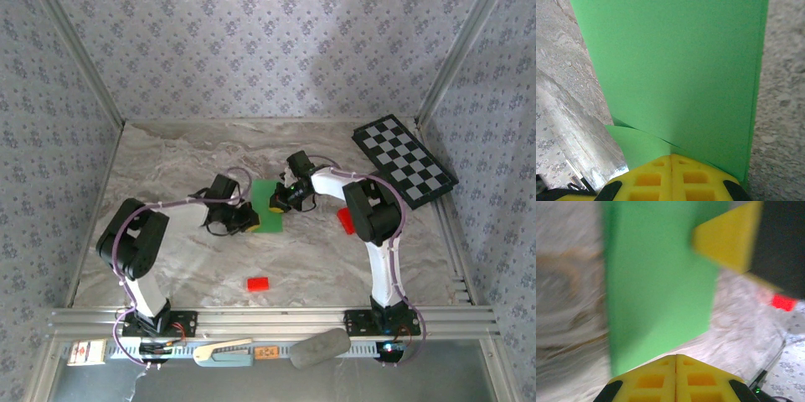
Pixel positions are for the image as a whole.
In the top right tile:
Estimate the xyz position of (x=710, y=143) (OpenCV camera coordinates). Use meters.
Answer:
(0.017, 0.019, 0.070)

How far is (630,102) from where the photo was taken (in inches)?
4.11

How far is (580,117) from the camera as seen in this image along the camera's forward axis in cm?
20.6

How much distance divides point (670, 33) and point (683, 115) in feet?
0.12

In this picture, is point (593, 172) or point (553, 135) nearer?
point (593, 172)

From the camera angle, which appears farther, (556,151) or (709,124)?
(556,151)

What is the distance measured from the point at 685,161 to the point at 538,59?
0.882 ft

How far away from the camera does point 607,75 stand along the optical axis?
110 millimetres

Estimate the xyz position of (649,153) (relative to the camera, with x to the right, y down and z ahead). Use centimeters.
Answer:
(-1.5, 3.7, 11.3)

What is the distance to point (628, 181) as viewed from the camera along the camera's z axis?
63mm

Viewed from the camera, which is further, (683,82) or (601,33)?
(601,33)

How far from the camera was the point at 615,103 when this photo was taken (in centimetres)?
11.9

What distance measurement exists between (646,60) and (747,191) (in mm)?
72

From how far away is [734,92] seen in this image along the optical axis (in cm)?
5.4

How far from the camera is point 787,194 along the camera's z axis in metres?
0.05

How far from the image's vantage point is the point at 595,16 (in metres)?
0.09

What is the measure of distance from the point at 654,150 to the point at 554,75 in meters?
0.18
